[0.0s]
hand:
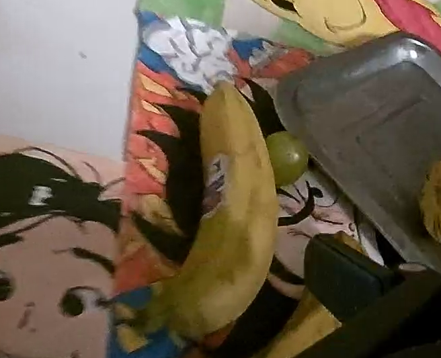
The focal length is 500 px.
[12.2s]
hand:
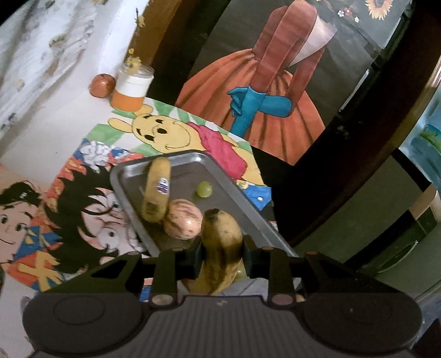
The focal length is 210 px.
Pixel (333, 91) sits 648 mm from the camera.
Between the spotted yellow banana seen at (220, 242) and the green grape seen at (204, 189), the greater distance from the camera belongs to the green grape.
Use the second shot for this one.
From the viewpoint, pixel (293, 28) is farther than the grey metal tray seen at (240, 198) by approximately 148 mm.
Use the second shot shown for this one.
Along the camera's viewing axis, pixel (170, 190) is 303 mm out.
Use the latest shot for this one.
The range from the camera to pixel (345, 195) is 712 mm.
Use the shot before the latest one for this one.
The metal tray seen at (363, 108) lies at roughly 313 mm from the camera.
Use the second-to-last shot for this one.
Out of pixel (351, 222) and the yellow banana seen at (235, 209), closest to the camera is the yellow banana seen at (235, 209).
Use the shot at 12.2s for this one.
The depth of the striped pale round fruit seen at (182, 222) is 225 mm.
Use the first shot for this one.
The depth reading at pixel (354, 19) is 400 mm.
